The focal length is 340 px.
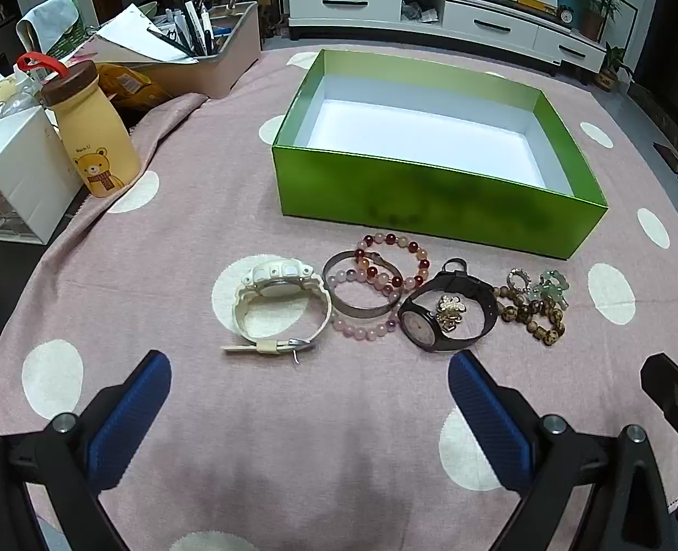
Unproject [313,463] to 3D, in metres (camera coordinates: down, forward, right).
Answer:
(0.115, 0.183, -0.013)

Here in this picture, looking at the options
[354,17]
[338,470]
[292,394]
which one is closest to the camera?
[338,470]

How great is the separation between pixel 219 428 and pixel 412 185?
210 mm

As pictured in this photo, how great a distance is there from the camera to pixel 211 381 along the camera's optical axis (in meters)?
0.207

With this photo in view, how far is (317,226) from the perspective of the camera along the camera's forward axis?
0.917ft

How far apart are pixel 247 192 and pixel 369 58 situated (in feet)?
0.695

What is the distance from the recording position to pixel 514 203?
0.750 ft

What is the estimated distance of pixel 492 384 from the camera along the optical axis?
90mm

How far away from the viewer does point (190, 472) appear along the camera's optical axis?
0.172 m

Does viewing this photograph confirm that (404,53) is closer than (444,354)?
No

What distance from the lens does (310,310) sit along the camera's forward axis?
23.9 centimetres

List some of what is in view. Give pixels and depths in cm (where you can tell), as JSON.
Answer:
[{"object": "ring", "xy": [517, 279]}, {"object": "red bead bracelet", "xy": [404, 250]}, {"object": "tablecloth", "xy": [198, 247], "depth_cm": 26.3}, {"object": "stationery tray", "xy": [209, 54], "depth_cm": 36.3}, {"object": "green box", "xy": [435, 206], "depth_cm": 24.7}, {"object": "pink bead bracelet", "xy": [366, 332]}]

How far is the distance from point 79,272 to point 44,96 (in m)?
0.172

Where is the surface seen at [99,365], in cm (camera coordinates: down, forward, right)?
(7.2, 20.1, -17.7)

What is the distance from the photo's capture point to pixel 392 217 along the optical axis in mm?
265

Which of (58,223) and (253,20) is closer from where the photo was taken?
(58,223)

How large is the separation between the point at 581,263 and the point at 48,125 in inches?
21.91

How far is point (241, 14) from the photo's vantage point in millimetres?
380
